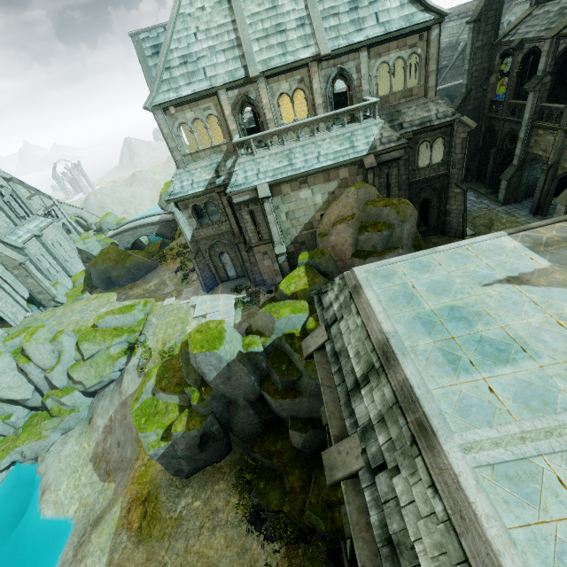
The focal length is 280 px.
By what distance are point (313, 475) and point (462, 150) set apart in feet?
74.7

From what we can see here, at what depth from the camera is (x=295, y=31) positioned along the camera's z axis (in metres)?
17.4

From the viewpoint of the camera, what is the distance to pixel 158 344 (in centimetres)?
2259

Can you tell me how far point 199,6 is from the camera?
17953 mm

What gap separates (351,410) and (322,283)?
1041 cm

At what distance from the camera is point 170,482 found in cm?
1652

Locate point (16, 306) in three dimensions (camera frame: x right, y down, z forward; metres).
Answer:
(-28.65, 2.52, 30.41)

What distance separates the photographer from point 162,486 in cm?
1656

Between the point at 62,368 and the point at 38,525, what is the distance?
1152cm

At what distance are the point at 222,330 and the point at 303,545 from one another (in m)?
10.8

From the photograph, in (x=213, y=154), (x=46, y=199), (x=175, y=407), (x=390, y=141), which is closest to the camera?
(x=175, y=407)

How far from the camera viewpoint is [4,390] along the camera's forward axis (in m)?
23.4

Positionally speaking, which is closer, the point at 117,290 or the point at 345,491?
the point at 345,491

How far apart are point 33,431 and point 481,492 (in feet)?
110

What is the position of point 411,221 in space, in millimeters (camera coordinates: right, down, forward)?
(7754, -3783, 17172)

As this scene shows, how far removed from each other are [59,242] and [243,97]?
115 feet

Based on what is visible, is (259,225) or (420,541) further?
(259,225)

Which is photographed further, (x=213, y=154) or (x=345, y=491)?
(x=213, y=154)

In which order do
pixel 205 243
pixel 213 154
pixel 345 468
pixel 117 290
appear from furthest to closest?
1. pixel 117 290
2. pixel 205 243
3. pixel 213 154
4. pixel 345 468

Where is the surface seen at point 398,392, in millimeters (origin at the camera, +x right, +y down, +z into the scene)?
(2253, 2131, 5566)

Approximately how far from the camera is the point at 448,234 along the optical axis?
78.4 feet

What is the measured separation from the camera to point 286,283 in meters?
16.8

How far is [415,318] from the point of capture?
6562 mm
